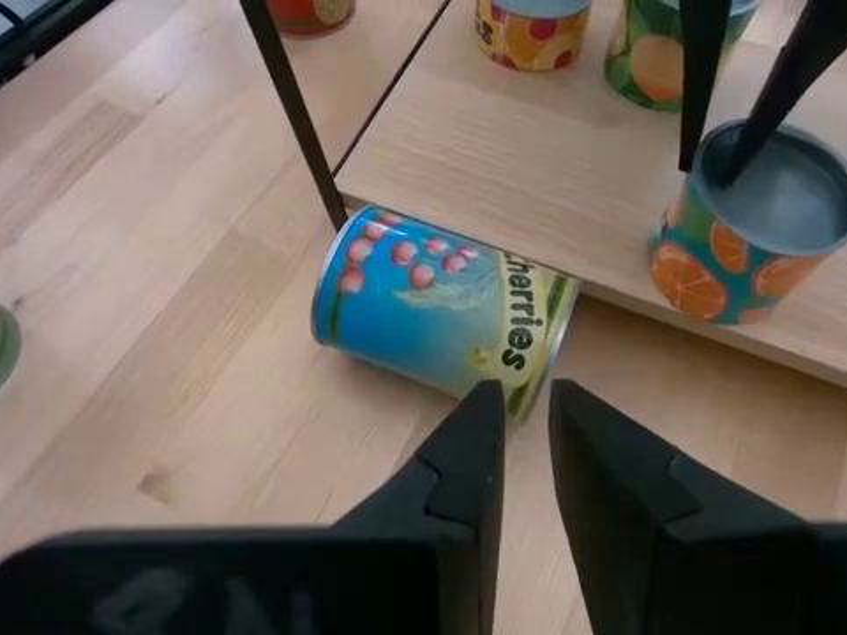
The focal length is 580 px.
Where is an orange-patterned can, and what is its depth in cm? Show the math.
Pixel: (532, 29)
Edges: (479, 36), (583, 36)
Size in pixels = 583 − 479 = 104 px
Real size ≈ 5.5 cm
Distance = focal length × real size / size in pixels = 580 × 5.5 / 104 = 30.7 cm
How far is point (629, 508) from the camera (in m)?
0.067
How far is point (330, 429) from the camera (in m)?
0.263
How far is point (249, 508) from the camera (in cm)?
24.6
